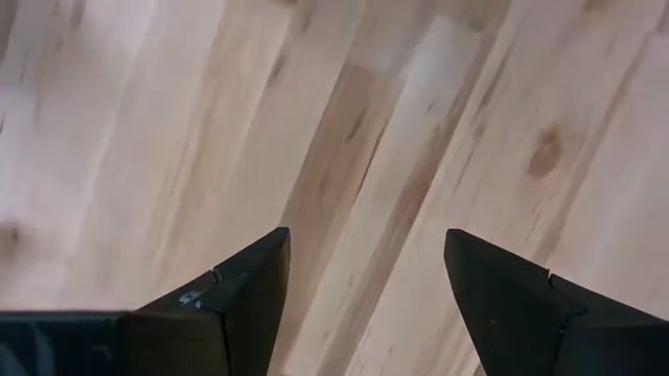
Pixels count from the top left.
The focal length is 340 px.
- Measure point <262, 97> to point <532, 47>, straight line.
(A) 0.860 m
(B) 0.401 m
(C) 1.844 m
(D) 0.187 m
- D
- How far is point <213, 30> from where the picture was taken?
(A) 0.231 m
(B) 0.472 m
- A
- How far off is point <16, 217> from whoever took this picture?
(A) 0.245 m
(B) 0.537 m
- A
- I'd like the distance from the camera to point <448, 163>.
(A) 0.236 m
(B) 0.109 m
(C) 0.513 m
- A
- Depth of point <559, 255> from the viewer?
(A) 0.241 m
(B) 0.133 m
- A
- How far away from the viewer does point <532, 47> sit?
(A) 0.444 m
(B) 0.228 m
- B
- I need to know if point <262, 97> is closer than 0.5 m to the camera.
(A) Yes
(B) No
- A
- What's the as-the-crow-flies distance from point <448, 163> to point <16, 217>?
(A) 0.123 m
(B) 0.197 m
(C) 0.077 m
(D) 0.315 m
- D
